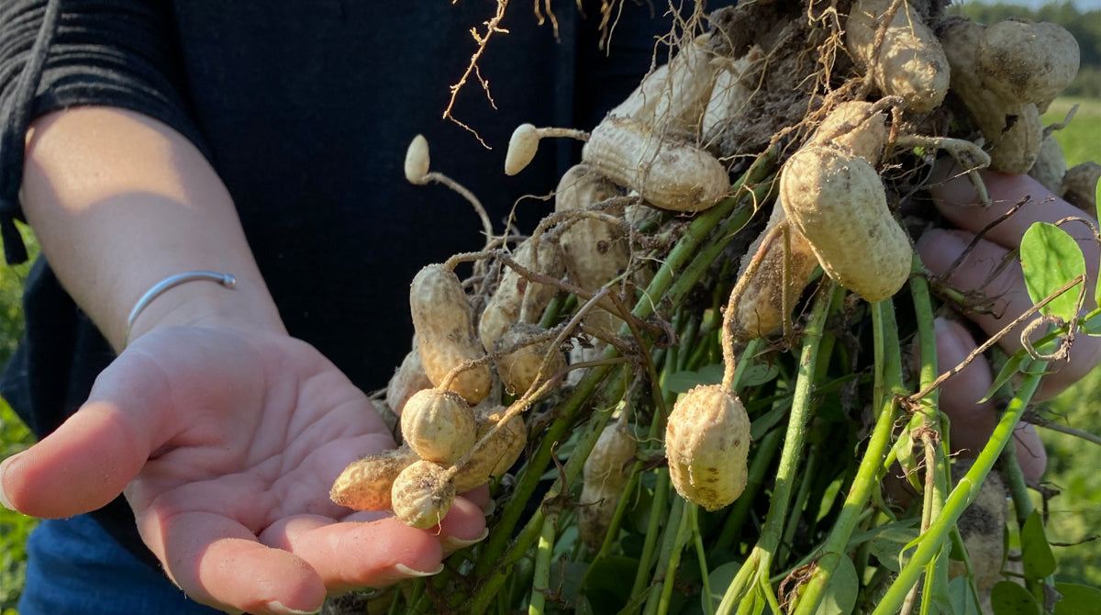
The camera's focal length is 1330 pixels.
The ridged peanut shell at (593, 237) has a depth from the camera of 35.7 cm.
Ranking the surface at (820, 192) and the small immature peanut at (447, 332) by depth, the farther comes out as the small immature peanut at (447, 332).
Along the camera's viewing axis, the peanut shell at (846, 219) is 28.1 cm out.
Looking through the camera, the surface at (986, 250) is about 34.7 cm away.
From the camera's viewpoint, the farther of the surface at (871, 49) and the surface at (418, 112) is the surface at (418, 112).
Measured point to point, the ridged peanut shell at (593, 237) and the peanut shell at (846, 219) are 9.1 cm apart.
The vector from the surface at (986, 250) to the small immature peanut at (447, 332) has a length of 14.2 cm.
The direct distance between the surface at (418, 112) and the surface at (871, 49) works out to 24.0 cm.
